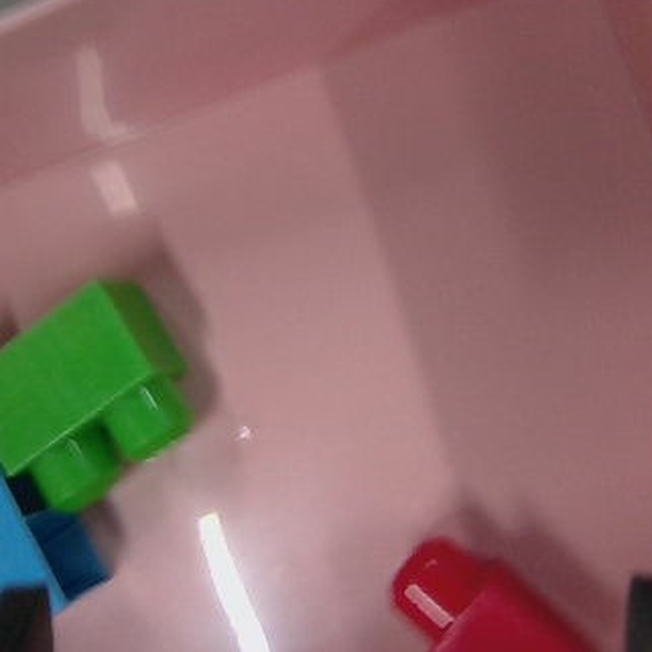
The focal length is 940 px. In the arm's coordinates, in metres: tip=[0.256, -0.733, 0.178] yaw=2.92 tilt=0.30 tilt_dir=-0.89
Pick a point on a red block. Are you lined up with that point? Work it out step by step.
Red block: at (506, 650)
Where the gripper would land: (421, 464)
Offset right in the image ≈ 0.027 m
Offset up in the image ≈ -0.047 m
Image right, in the arm's axes = (cos(yaw), sin(yaw)) = (cos(2.92), sin(2.92)) = (-0.976, 0.220)
Image up, in the arm's axes = (-sin(yaw), cos(yaw)) = (-0.220, -0.976)
Move = offset right × image right + offset up × image up = 0.027 × (-0.976, 0.220) + (-0.047) × (-0.220, -0.976) = (-0.016, 0.052) m
Goal = tip + move = (0.256, -0.733) + (-0.016, 0.052) = (0.240, -0.681) m
Length of the move = √((-0.016)² + 0.052²) = 0.054 m
Lined up (within 0.02 m)? 0.054 ≥ 0.02, so no
